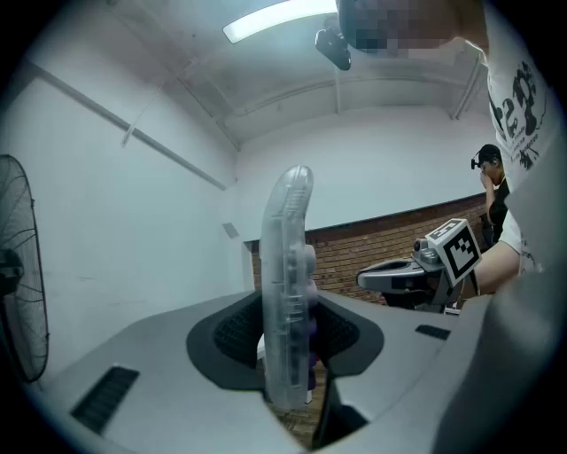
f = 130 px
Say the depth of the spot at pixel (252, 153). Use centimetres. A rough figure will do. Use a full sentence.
Looking through the camera, the spot at pixel (252, 153) is about 231 cm away.
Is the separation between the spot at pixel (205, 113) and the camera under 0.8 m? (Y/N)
N
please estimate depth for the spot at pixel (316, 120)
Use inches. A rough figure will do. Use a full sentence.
The range from the camera to the spot at pixel (316, 120) is 83 in.
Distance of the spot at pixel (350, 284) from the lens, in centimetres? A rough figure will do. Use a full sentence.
The estimated depth of the spot at pixel (350, 284) from the camera is 145 cm.
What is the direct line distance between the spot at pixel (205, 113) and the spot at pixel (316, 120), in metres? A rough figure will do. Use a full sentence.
In the real scene, the spot at pixel (205, 113) and the spot at pixel (316, 120) are separated by 1.93 m, point to point.
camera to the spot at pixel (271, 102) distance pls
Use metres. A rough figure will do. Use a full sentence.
The camera is separated from the spot at pixel (271, 102) by 1.68 m.
